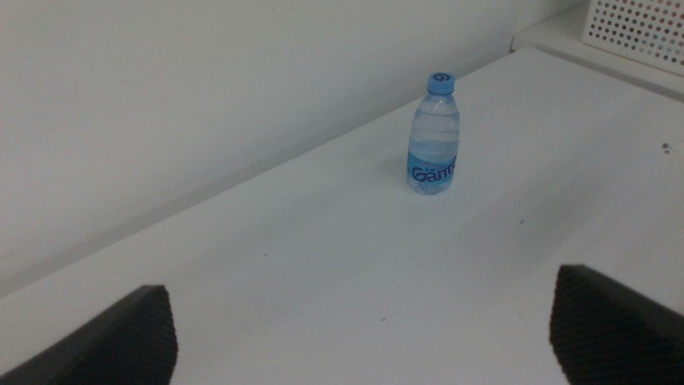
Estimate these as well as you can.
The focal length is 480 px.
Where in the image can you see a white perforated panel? [636, 26]
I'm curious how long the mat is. Not in the image
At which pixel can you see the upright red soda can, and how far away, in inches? Not in this picture
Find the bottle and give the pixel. [434, 139]
